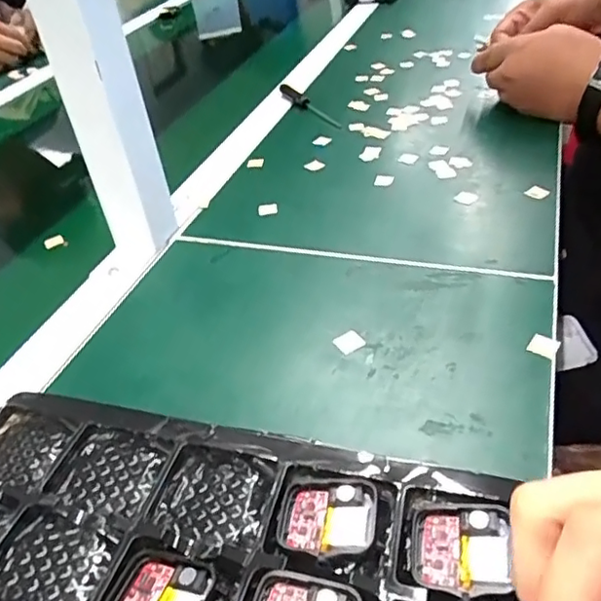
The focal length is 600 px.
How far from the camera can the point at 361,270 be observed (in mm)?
441

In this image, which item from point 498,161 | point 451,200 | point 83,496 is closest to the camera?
point 83,496

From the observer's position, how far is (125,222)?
18.65 inches

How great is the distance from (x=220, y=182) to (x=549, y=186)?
1.463 ft

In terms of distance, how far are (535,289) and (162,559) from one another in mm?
291

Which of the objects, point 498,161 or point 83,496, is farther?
point 498,161

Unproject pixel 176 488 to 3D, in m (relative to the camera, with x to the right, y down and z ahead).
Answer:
(-0.060, 0.091, 0.293)

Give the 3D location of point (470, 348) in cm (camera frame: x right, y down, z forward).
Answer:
(10.5, 2.9, 37.5)

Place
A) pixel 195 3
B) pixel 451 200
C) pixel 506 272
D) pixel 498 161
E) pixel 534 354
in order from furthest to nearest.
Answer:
pixel 195 3 > pixel 498 161 > pixel 451 200 > pixel 506 272 > pixel 534 354

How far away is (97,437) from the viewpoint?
0.317 metres

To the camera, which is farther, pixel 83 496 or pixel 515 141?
pixel 515 141

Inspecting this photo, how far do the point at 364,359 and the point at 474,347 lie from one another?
69mm

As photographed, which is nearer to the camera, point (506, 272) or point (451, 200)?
point (506, 272)

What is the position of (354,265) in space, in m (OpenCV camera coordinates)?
(0.040, -0.026, 0.448)

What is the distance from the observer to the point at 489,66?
0.632 m

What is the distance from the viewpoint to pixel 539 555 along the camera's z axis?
0.645ft

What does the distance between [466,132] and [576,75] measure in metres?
0.110

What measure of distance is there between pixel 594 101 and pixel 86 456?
53.4 centimetres

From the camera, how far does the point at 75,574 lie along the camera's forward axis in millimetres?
261

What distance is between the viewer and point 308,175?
58.0cm

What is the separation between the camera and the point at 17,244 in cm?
132.2

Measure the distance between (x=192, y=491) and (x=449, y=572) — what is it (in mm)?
122

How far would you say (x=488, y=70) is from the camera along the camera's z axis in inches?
25.18
